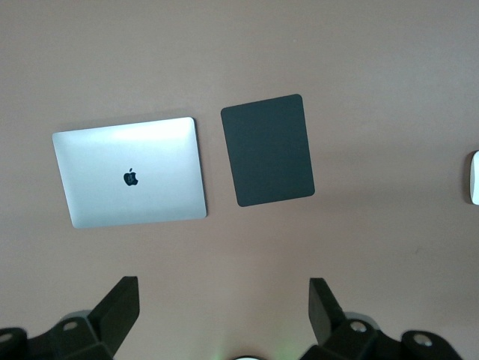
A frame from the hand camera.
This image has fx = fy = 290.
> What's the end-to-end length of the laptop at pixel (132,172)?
305 mm end to end.
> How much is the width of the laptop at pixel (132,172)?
I'd put it at 212 mm.
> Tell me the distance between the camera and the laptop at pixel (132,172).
I'd say 612 mm.
